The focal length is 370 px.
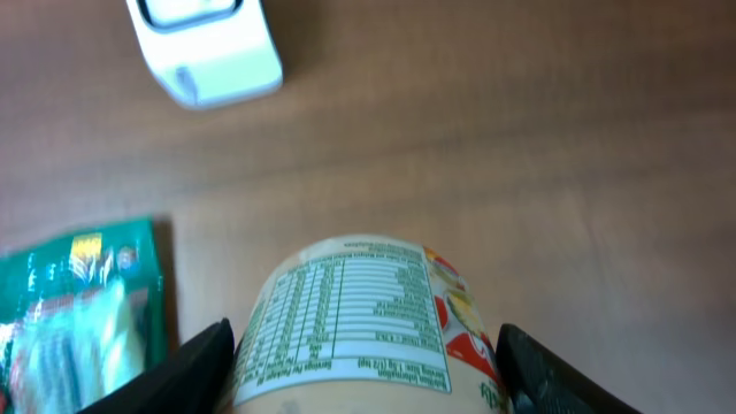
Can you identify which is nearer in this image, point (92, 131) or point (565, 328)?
point (565, 328)

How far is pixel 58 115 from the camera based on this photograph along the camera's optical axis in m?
0.32

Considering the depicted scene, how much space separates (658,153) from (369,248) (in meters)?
0.30

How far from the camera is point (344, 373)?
0.206 ft

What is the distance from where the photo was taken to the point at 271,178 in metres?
0.30

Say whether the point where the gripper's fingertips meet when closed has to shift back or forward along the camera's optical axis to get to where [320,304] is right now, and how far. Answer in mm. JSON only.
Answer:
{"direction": "back", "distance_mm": 18}

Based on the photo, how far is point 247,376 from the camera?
0.07 metres

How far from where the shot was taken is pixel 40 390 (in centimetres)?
22.9

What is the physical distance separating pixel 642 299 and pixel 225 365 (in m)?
0.29

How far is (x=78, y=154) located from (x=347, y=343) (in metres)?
0.35

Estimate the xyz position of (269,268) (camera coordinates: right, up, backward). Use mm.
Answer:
(-72, -48, -284)

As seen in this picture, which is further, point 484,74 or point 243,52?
point 484,74

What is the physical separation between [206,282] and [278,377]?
246 millimetres

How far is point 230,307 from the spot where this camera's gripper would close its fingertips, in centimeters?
21.5

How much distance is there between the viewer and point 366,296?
7.7 centimetres

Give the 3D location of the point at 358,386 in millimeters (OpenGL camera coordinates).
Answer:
(-1, -29, -60)

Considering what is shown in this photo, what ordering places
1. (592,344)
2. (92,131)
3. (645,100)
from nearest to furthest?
(592,344)
(645,100)
(92,131)

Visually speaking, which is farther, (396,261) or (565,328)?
(565,328)

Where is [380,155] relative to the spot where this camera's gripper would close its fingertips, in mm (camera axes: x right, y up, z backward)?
(13, 75, -202)

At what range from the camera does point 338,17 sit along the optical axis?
323 mm

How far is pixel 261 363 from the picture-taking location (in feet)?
0.23

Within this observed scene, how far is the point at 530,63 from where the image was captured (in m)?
0.30

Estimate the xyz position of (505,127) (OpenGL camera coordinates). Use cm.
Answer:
(11.2, 6.3, -29.5)

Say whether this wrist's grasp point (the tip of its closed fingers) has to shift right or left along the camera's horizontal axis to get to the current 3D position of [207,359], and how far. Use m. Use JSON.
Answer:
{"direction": "left", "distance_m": 0.033}

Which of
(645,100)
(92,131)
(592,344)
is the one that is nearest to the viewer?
(592,344)

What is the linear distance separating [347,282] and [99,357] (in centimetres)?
25.0

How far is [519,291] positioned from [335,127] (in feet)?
0.62
